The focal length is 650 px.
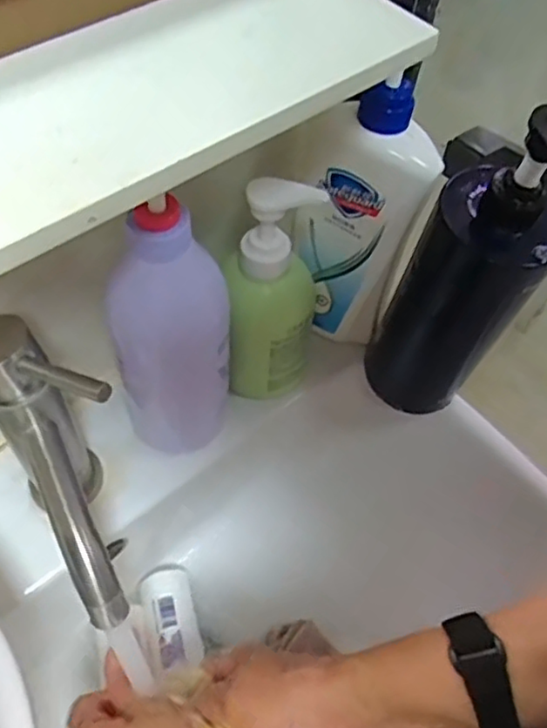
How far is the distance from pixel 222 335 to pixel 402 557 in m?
0.257

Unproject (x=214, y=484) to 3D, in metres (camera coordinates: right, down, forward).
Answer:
(-0.052, 0.106, 0.576)

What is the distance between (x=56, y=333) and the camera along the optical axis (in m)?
0.469

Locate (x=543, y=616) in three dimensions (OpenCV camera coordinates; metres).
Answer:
(0.146, 0.136, 0.361)

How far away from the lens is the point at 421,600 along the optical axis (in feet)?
1.771

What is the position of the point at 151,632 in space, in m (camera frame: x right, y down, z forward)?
(-0.104, 0.228, 0.561)

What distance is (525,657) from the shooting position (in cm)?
35.3

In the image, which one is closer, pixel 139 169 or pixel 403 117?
pixel 139 169

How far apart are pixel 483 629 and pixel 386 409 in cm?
22.2

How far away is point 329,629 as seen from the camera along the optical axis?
566 millimetres

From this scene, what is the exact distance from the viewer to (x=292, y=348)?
19.95 inches

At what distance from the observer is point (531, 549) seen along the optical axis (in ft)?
1.711

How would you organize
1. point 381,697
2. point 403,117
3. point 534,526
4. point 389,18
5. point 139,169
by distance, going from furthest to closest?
point 534,526 → point 403,117 → point 381,697 → point 389,18 → point 139,169

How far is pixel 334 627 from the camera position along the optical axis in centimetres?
56.5

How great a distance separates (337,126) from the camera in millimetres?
445

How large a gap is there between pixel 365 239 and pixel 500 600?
0.301m

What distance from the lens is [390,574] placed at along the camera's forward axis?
547 mm

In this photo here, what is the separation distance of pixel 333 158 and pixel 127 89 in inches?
8.33

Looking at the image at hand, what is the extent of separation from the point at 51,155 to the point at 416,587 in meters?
0.440

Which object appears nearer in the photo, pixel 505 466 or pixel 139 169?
pixel 139 169

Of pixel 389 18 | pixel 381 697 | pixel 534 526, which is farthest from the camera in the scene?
pixel 534 526

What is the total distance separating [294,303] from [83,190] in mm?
249

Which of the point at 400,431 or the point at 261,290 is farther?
the point at 400,431
